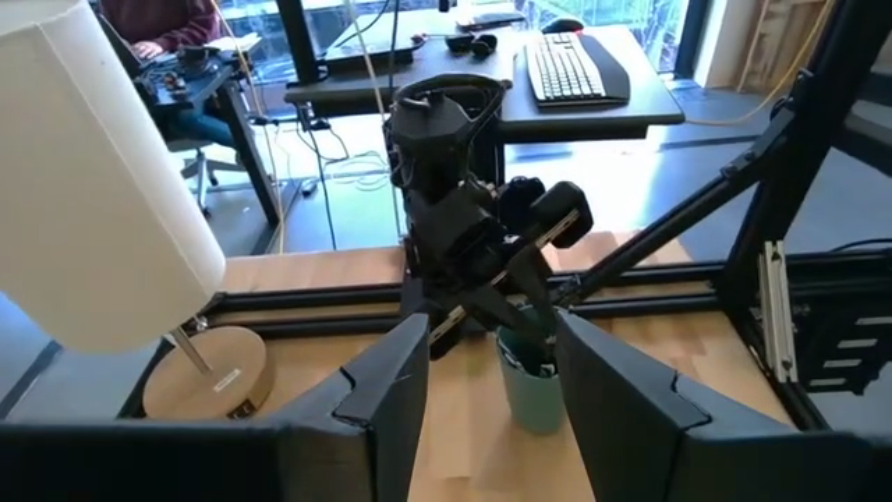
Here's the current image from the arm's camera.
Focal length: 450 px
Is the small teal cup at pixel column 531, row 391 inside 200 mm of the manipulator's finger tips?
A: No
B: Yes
A
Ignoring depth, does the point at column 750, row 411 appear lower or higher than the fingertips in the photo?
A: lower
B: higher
A
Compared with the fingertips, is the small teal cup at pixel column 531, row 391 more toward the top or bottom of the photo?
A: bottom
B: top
A
